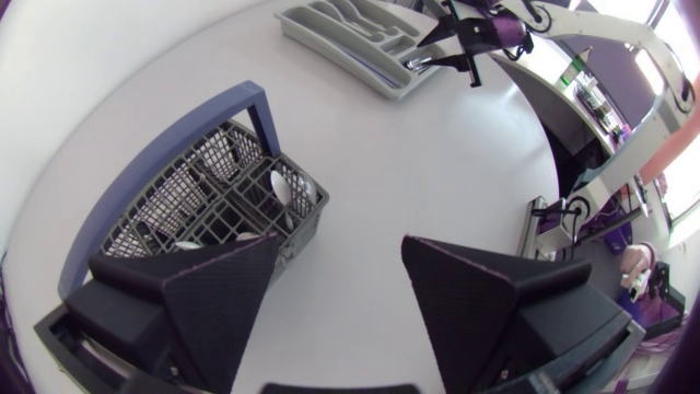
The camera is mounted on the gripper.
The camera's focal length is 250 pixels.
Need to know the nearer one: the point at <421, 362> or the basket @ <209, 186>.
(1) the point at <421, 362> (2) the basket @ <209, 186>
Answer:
(2) the basket @ <209, 186>
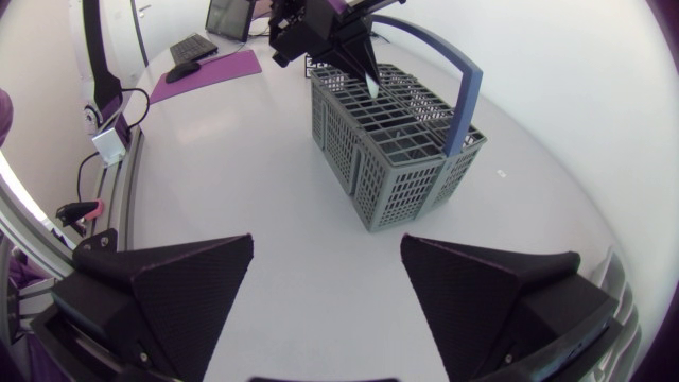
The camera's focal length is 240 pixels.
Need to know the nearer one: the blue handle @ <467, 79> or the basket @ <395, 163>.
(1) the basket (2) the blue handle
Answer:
(2) the blue handle
